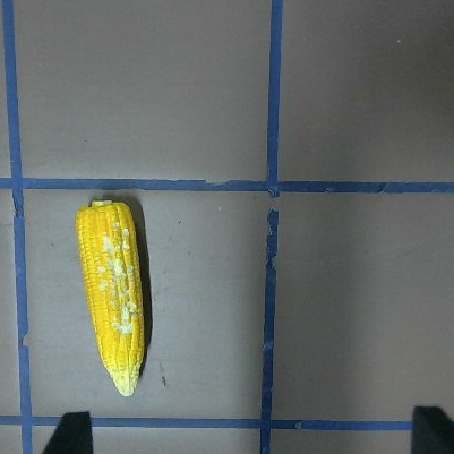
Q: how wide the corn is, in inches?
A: 1.9
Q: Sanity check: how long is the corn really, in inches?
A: 7.5
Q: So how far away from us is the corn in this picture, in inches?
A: 18.2
